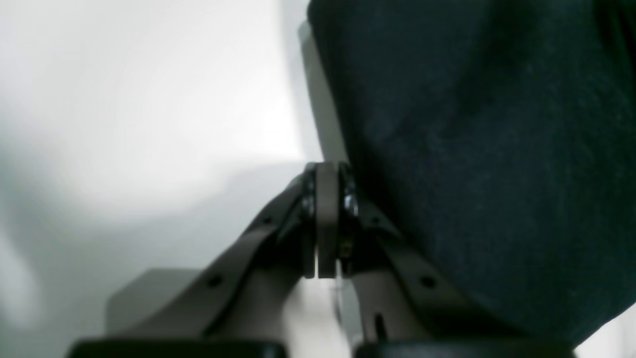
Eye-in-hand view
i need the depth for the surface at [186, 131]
11.5 cm.
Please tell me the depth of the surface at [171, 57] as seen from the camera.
11.6 cm.
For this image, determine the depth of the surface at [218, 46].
11.8 cm.
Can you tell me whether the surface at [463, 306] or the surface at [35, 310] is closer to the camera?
The surface at [463, 306].
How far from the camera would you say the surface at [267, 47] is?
12.1 cm.
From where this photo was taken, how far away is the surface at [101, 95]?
11.0 cm.
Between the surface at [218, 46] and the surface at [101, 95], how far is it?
5.2 cm.
